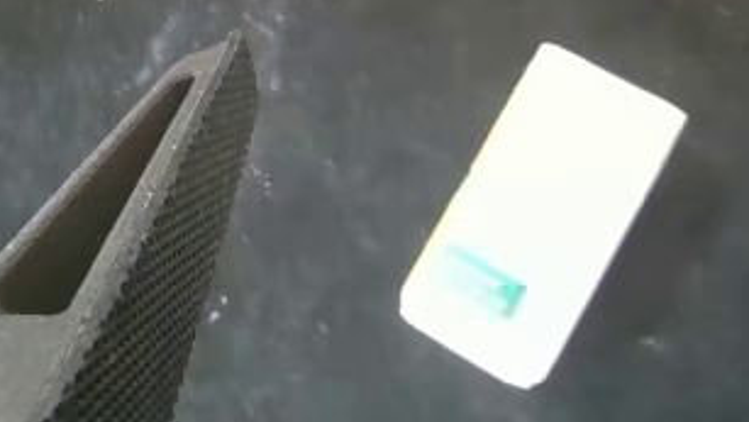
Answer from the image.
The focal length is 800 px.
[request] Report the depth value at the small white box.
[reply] About 200 mm.
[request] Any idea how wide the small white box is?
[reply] About 41 mm.
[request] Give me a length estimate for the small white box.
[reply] About 80 mm.
